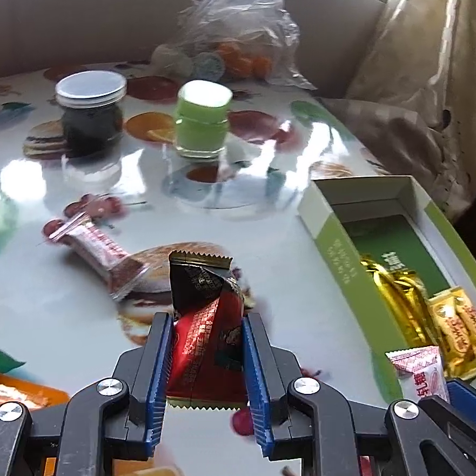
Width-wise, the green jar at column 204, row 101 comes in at fifty millimetres.
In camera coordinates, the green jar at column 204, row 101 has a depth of two hundred eighty-six millimetres.
